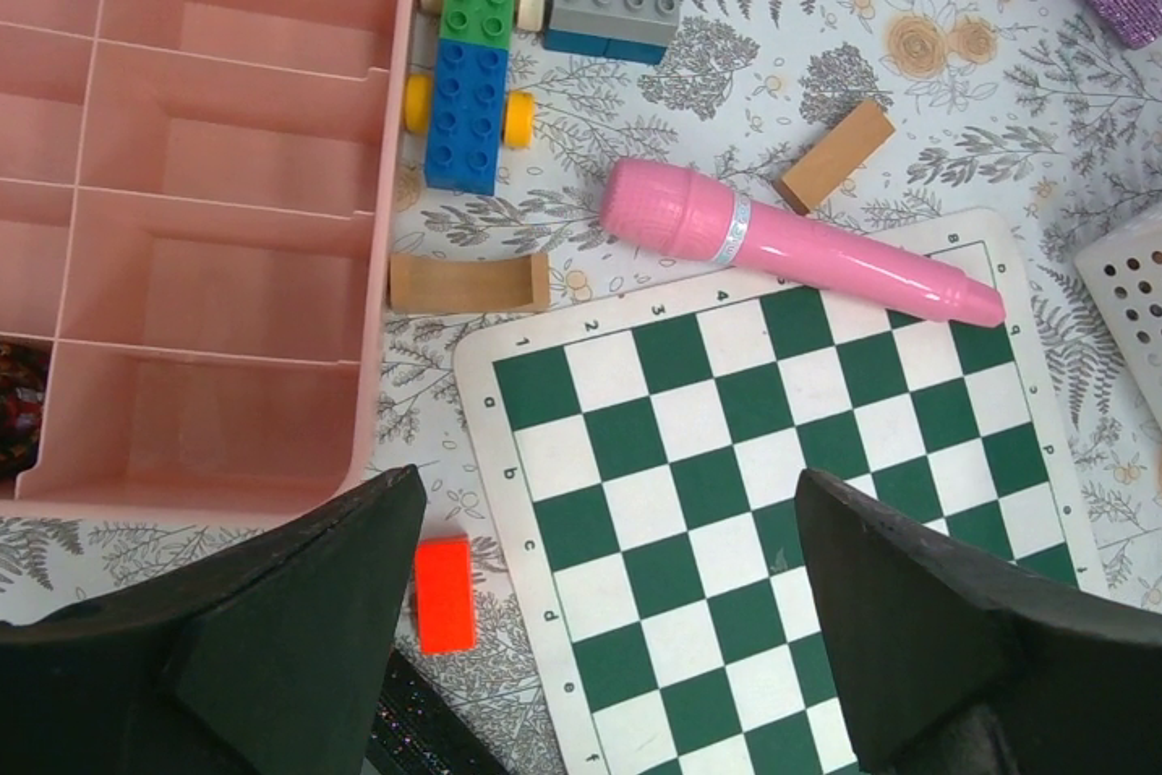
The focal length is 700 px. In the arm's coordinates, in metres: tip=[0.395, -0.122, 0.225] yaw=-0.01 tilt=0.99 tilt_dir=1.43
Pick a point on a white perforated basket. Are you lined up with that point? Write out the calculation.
White perforated basket: at (1151, 268)
Where the gripper would land if lowered straight down: (526, 476)
Gap right in the picture ~ 0.331 m
Gap up in the picture ~ 0.112 m
Picture right, in the arm's axes = (cos(yaw), sin(yaw)) = (cos(-0.01), sin(-0.01)) = (1.000, -0.010)
Picture up, in the arm's axes = (-sin(yaw), cos(yaw)) = (0.010, 1.000)
Move = gap right * picture right + gap up * picture up = 0.331 * (1.000, -0.010) + 0.112 * (0.010, 1.000) = (0.332, 0.109) m
New position = tip + move = (0.395, -0.122) + (0.332, 0.109) = (0.727, -0.013) m
Distance to move = sqrt(0.332**2 + 0.109**2) = 0.349 m
Lined up (within 0.02 m)? 0.349 >= 0.02, so no
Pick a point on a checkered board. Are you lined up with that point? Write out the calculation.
Checkered board: at (658, 398)
Where the gripper would land if lowered straight down: (526, 476)
Gap right in the picture ~ 0.069 m
Gap up in the picture ~ 0.042 m
Picture right, in the arm's axes = (cos(yaw), sin(yaw)) = (cos(-0.01), sin(-0.01)) = (1.000, -0.010)
Picture up, in the arm's axes = (-sin(yaw), cos(yaw)) = (0.010, 1.000)
Move = gap right * picture right + gap up * picture up = 0.069 * (1.000, -0.010) + 0.042 * (0.010, 1.000) = (0.069, 0.041) m
New position = tip + move = (0.395, -0.122) + (0.069, 0.041) = (0.464, -0.081) m
Distance to move = sqrt(0.069**2 + 0.041**2) = 0.080 m
Lined up (within 0.02 m)? 0.080 >= 0.02, so no
